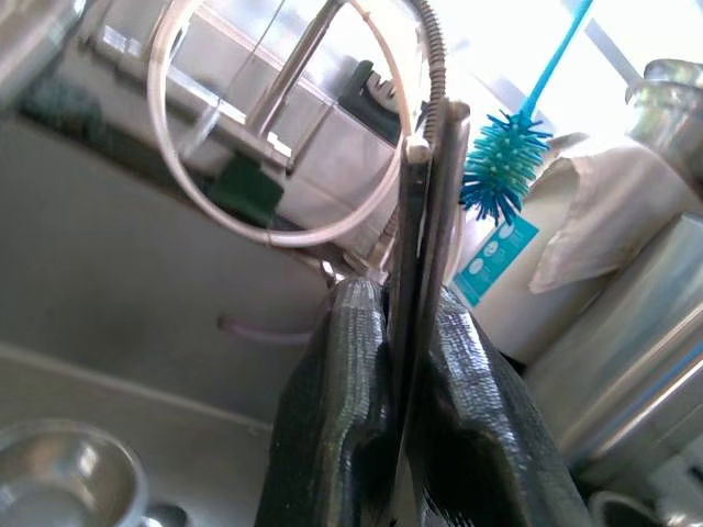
**Question:** Range to the spot at <375, 315> (millimetres)?
**Answer:** 72 mm.

**Question:** Tell me the distance between the camera and the spot at <623, 351>. (Unit: millimetres)
**Answer:** 350 mm.

**Question:** How far from the camera would you say the spot at <659, 492> is (millimetres)?
**Answer:** 338 mm.

